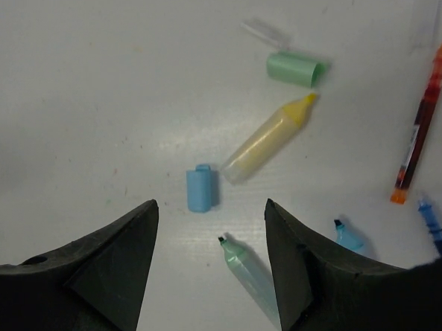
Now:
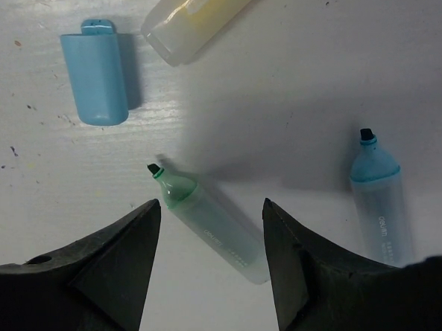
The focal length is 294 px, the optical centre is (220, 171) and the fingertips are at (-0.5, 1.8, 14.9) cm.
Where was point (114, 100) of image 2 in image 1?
[205, 200]
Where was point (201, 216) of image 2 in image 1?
[246, 271]
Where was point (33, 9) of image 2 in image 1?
[177, 159]
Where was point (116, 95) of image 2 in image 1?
[206, 198]
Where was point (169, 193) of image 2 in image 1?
[228, 254]
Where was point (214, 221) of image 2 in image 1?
[253, 276]
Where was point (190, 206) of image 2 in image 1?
[239, 264]
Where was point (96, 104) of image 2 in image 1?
[196, 201]
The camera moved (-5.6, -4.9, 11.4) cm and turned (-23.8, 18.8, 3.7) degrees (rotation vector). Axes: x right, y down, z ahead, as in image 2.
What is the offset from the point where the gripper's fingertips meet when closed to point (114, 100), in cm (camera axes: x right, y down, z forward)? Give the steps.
In image 1: (205, 200)
Lens distortion: small
With the camera's turn undone = (205, 200) rotated by (23.8, -18.8, -3.7) degrees = (96, 75)
Parallax in y = 75 − 100 = -25 px
Pixels from centre = 75 − 171 = -96 px
Depth = (focal length × move down − pixels from centre × move ahead) / parallax = (294 × (-4.9) − (-96) × 11.4) / (-25) = (-1440.6 − (-1094.4)) / (-25) = -346.2 / (-25) = 13.8 cm
Right of the camera = (x − centre x) × depth / focal length = (114 − 220) × 13.8 / 294 = -5.0 cm
Down from the camera = (y − centre y) × depth / focal length = (100 − 171) × 13.8 / 294 = -3.3 cm
Offset = (right, down, depth) − fingertips = (-5.0, -3.3, 13.8) − (-0.5, 1.8, 14.9) = (-4.5, -5.1, -1.1) cm
Between the fingers? no
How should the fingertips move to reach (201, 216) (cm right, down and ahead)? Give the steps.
In image 1: (246, 271)
Lens distortion: small
With the camera's turn undone = (246, 271) rotated by (23.8, -18.8, -3.7) degrees = (150, 146)
Parallax in y = 146 − 216 = -70 px
Pixels from centre = 146 − 171 = -25 px
Depth = (focal length × move down − pixels from centre × move ahead) / parallax = (294 × (-4.9) − (-25) × 11.4) / (-70) = (-1440.6 − (-285)) / (-70) = -1155.6 / (-70) = 16.5 cm
Right of the camera = (x − centre x) × depth / focal length = (201 − 220) × 16.5 / 294 = -1.1 cm
Down from the camera = (y − centre y) × depth / focal length = (216 − 171) × 16.5 / 294 = 2.5 cm
Offset = (right, down, depth) − fingertips = (-1.1, 2.5, 16.5) − (-0.5, 1.8, 14.9) = (-0.6, 0.7, 1.6) cm
Between the fingers? maybe
